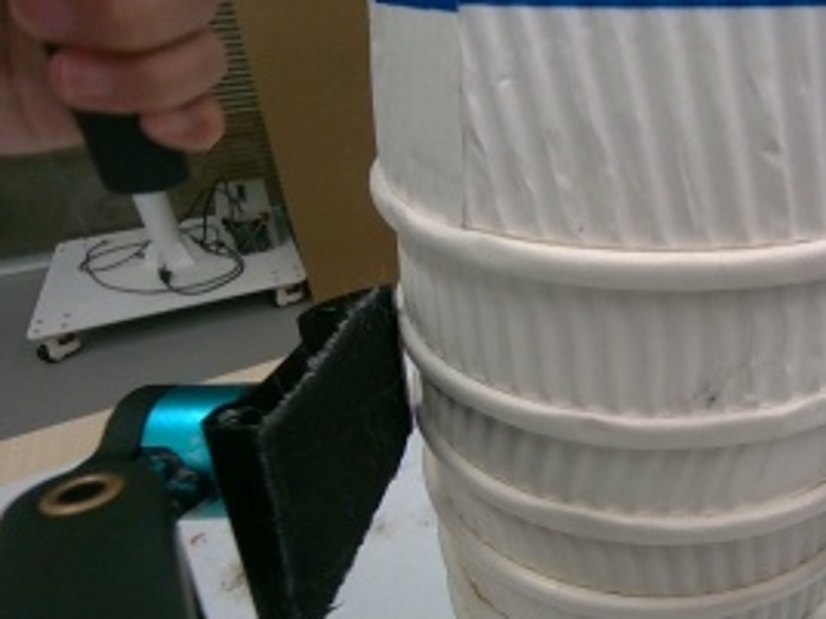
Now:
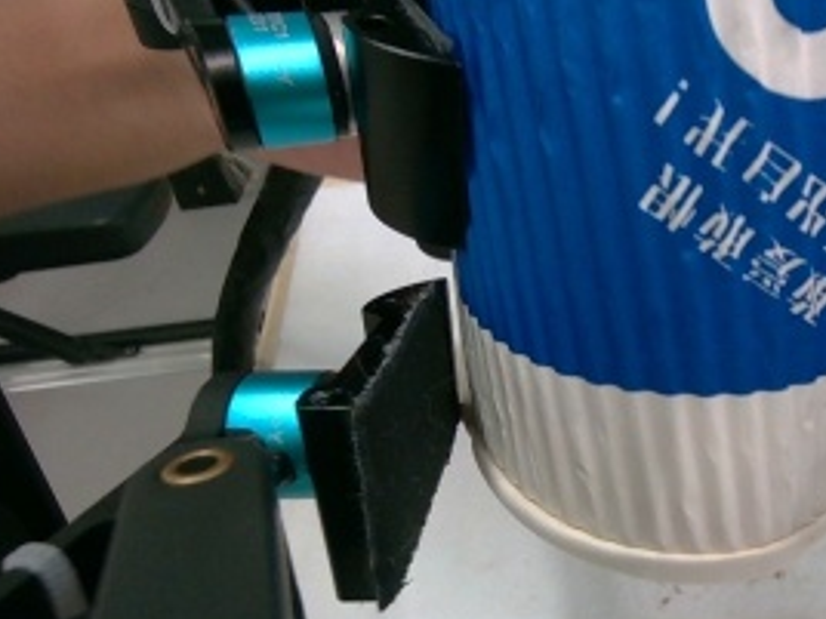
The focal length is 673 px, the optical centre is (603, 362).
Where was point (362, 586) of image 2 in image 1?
on the gripper
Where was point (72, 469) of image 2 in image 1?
out of view
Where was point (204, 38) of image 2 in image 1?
moved
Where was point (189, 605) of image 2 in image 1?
on the gripper
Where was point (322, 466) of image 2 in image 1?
on the gripper
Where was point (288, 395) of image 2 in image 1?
on the gripper
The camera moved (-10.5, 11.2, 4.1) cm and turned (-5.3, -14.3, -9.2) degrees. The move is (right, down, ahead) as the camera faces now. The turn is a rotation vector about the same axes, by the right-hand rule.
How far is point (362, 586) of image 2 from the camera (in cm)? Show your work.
In image 1: it moves with the camera, so can't triangulate
Depth ≈ 8.2 cm
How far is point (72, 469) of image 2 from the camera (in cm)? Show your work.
In image 1: out of view, so can't triangulate
Depth ≈ 130.8 cm
